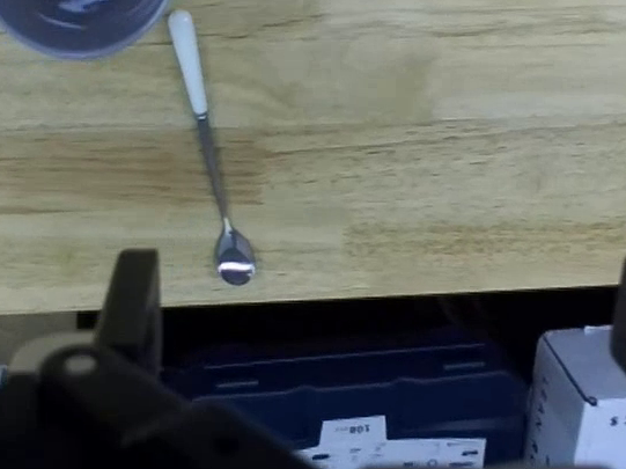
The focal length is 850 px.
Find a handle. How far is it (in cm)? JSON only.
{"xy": [185, 39], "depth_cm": 46.9}
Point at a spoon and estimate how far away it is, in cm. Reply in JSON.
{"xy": [232, 251], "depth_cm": 52.5}
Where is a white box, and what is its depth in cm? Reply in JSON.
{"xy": [596, 425], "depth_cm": 80.1}
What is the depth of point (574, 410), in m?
0.813
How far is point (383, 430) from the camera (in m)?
0.879
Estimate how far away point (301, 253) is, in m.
0.539
